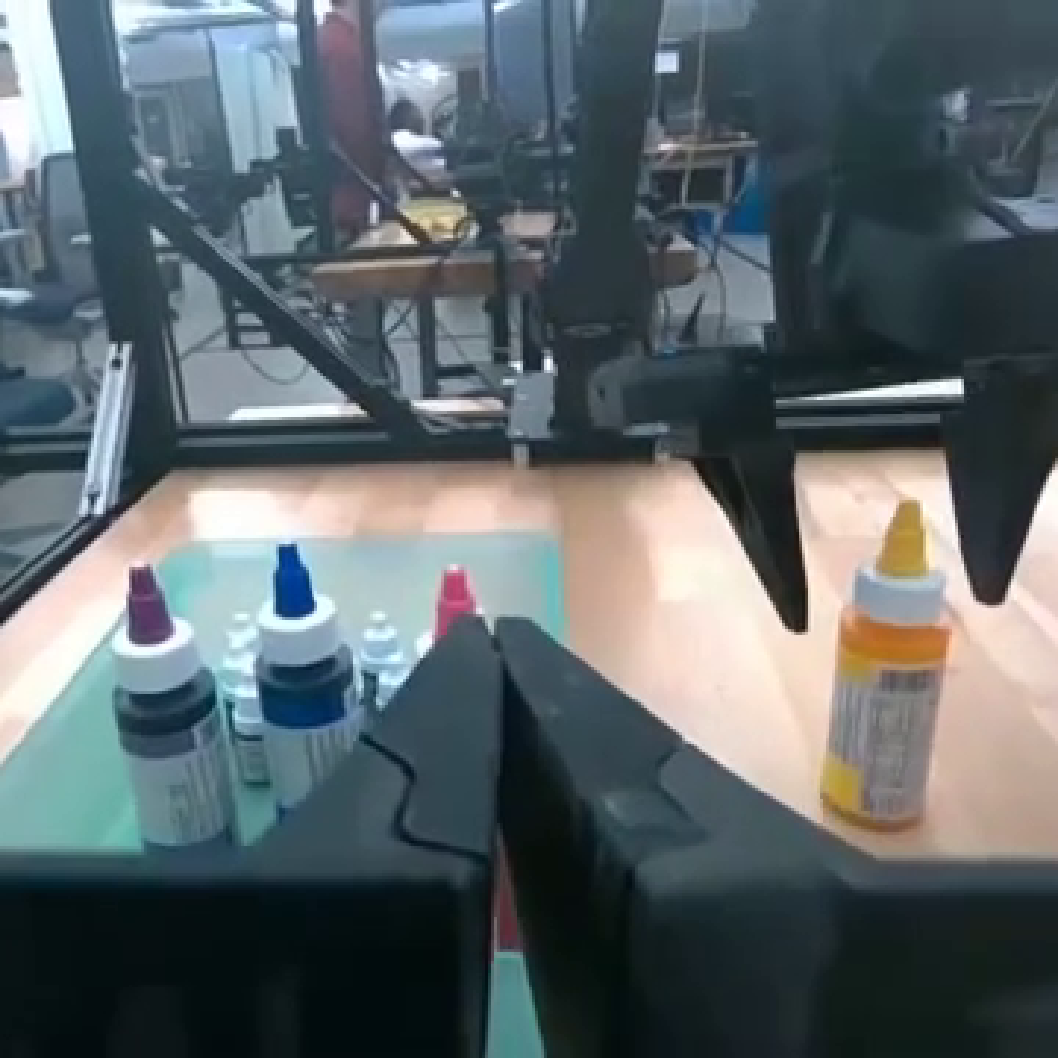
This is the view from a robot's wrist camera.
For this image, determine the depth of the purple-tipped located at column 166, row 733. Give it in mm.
About 309 millimeters
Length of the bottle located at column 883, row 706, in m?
About 0.116 meters
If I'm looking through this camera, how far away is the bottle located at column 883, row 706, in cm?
About 32.2 centimeters
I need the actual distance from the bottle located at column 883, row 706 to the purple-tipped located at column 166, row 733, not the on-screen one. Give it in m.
About 0.240 meters
